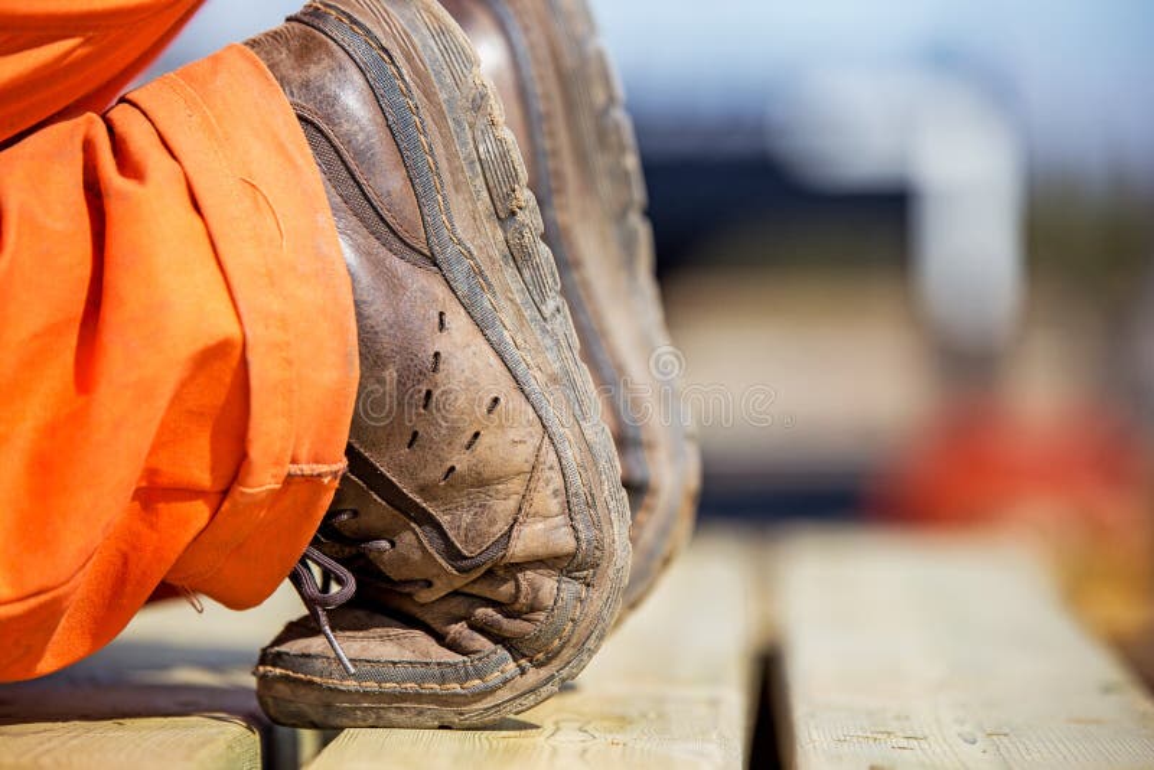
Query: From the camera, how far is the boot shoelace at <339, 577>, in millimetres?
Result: 670
